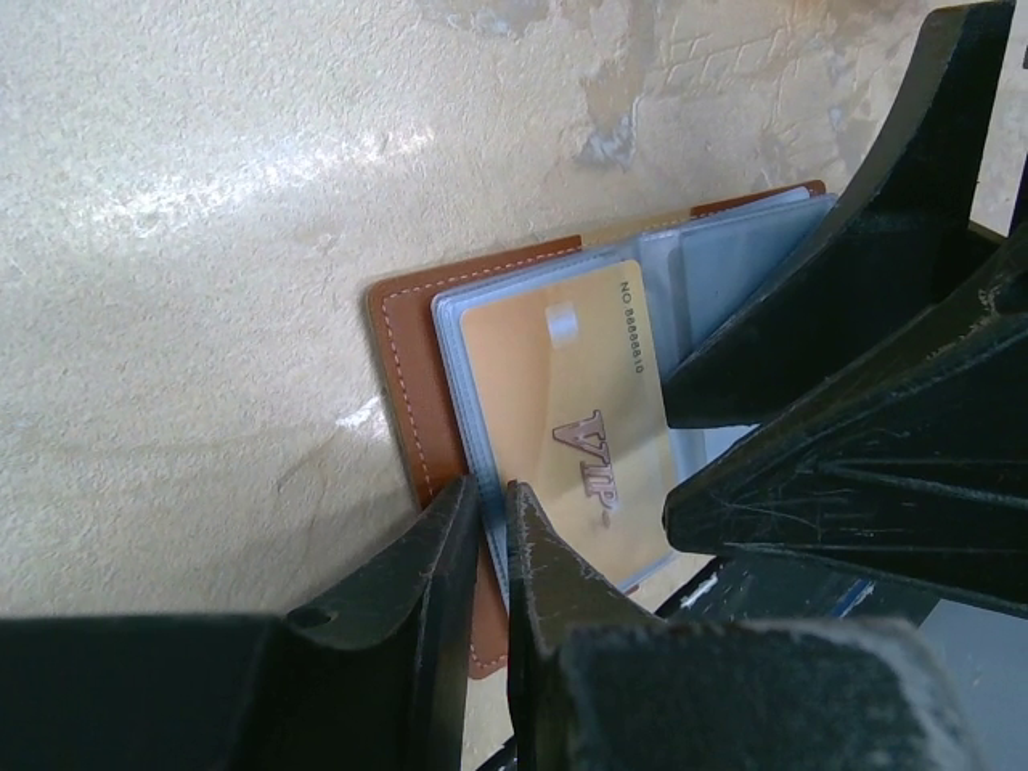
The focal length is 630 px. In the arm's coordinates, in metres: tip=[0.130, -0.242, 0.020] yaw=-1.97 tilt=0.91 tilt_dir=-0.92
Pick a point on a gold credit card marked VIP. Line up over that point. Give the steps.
Gold credit card marked VIP: at (579, 426)
Spot straight below the gripper: (489, 494)
Gap right in the picture ≈ 0.025 m
Gap up in the picture ≈ 0.015 m
Picture right, in the arm's axes = (cos(yaw), sin(yaw)) = (cos(-1.97), sin(-1.97)) = (-0.389, -0.921)
Picture up, in the arm's axes = (-sin(yaw), cos(yaw)) = (0.921, -0.389)
Move = gap right * picture right + gap up * picture up = 0.025 * (-0.389, -0.921) + 0.015 * (0.921, -0.389) = (0.004, -0.029) m
Target = tip + move = (0.130, -0.242) + (0.004, -0.029) = (0.134, -0.271) m
Length of the move = sqrt(0.004^2 + (-0.029)^2) = 0.029 m
Lined up before moving (within 0.02 m)? 0.029 >= 0.02, so no
